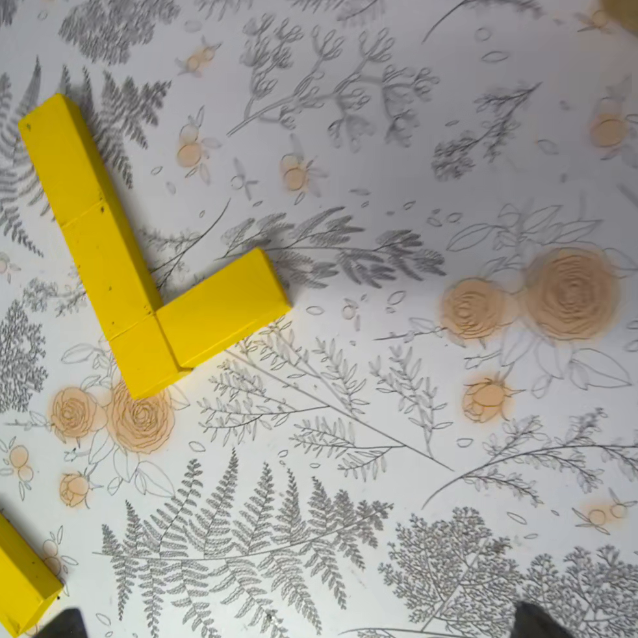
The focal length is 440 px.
In a mirror-image copy of the picture, is the short yellow block at column 143, row 355 farther right than the small yellow block at column 9, row 577?
no
If I'm facing the camera, should I look to my left or right of the short yellow block at column 143, row 355 to find the small yellow block at column 9, row 577?
right
